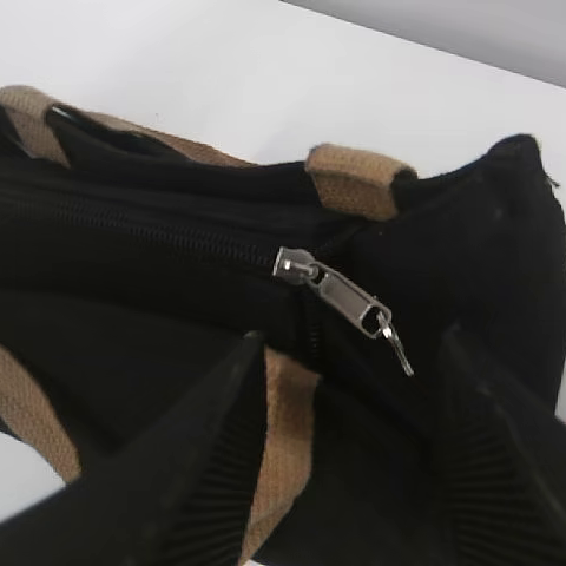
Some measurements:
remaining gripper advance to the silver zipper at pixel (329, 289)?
0.020 meters
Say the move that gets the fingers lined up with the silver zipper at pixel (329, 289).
left by 0.005 meters, up by 0.012 meters
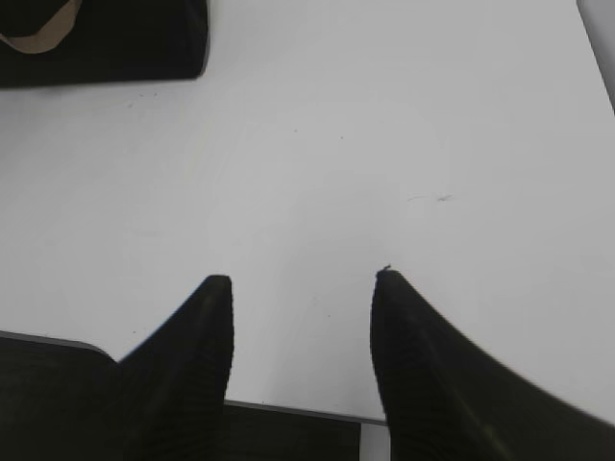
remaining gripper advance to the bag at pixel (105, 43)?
0.356 meters
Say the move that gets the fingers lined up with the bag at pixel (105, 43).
left by 0.172 meters, up by 0.035 meters
